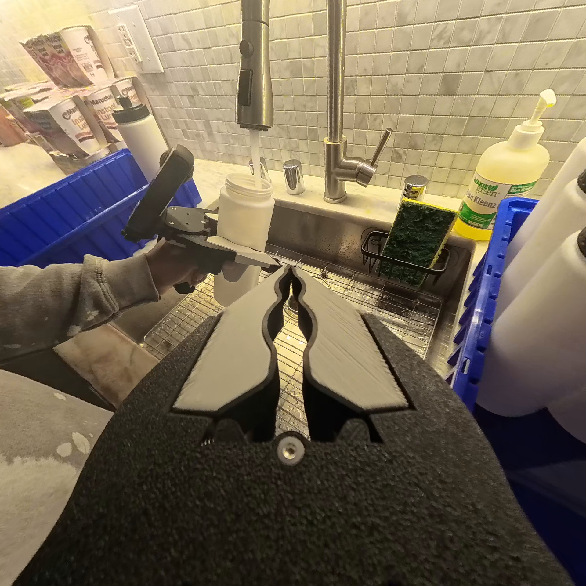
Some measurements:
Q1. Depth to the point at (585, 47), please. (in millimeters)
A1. 303 mm

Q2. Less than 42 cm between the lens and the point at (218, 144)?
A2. Nope

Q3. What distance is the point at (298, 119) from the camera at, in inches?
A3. 21.6 in

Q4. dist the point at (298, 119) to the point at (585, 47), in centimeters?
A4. 43.5 cm

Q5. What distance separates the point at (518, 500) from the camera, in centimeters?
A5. 21.9 cm

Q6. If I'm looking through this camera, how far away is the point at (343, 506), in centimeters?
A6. 4.4 cm

